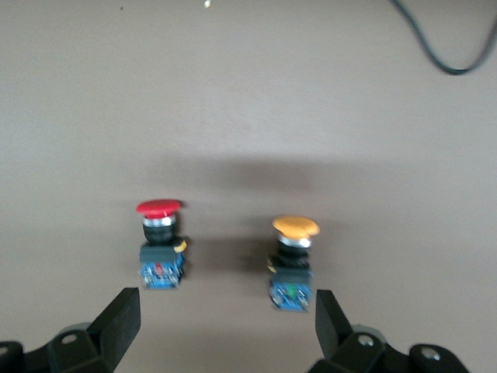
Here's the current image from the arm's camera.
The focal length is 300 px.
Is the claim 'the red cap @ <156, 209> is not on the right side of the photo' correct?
Yes

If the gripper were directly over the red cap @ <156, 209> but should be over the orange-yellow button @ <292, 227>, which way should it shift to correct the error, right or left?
Right

